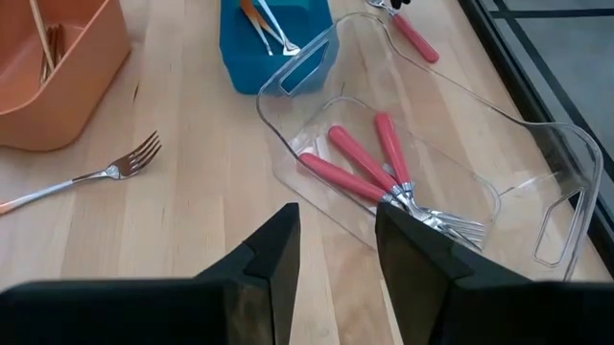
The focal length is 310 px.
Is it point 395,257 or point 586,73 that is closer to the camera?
point 395,257

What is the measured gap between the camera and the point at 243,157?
13.33 inches

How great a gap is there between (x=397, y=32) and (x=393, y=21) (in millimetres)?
20

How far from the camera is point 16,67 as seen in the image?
0.361m

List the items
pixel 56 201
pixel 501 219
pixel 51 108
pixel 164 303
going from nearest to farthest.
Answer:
pixel 164 303 < pixel 51 108 < pixel 56 201 < pixel 501 219

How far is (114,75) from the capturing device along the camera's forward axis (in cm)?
36.4

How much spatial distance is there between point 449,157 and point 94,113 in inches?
16.06

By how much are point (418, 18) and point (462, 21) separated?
7.1 centimetres

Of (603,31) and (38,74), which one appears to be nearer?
(38,74)

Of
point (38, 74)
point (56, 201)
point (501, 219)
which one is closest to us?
point (56, 201)

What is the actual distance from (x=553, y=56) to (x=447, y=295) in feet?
7.482

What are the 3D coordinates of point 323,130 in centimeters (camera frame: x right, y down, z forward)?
(2.3, -5.0, 36.4)

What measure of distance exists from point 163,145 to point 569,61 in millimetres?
2230

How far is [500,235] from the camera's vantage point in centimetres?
32.1

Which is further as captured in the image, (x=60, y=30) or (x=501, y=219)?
(x=60, y=30)

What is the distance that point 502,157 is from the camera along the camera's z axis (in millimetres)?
367

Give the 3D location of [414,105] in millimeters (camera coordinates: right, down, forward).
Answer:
(140, -86, 394)

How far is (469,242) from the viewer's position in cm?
30.1

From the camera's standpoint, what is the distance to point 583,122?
1.526 meters

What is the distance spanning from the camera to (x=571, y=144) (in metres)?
0.364

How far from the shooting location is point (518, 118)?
39.8 cm

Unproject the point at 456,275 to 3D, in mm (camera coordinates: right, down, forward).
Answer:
(30, 20, 61)

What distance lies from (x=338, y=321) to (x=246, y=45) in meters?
0.348
